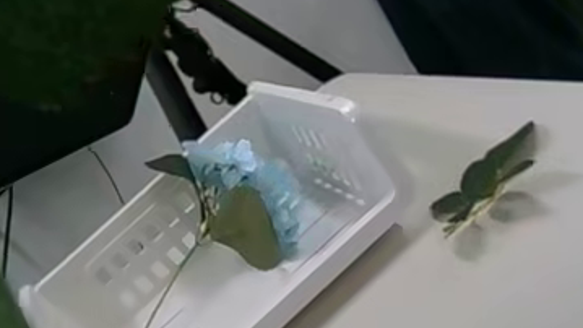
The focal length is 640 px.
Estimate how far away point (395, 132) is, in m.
0.724
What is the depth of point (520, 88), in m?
0.632
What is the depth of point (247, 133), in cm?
74.9
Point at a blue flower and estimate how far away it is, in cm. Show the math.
Pixel: (218, 169)
Edge pixels: (187, 143), (300, 223)
Span in the image = sqrt((300 - 187)^2 + (223 - 143)^2) = 138 px
True span ≈ 15.5 cm
Depth = focal length * true span / span in the image = 640 * 15.5 / 138 = 71.9 cm
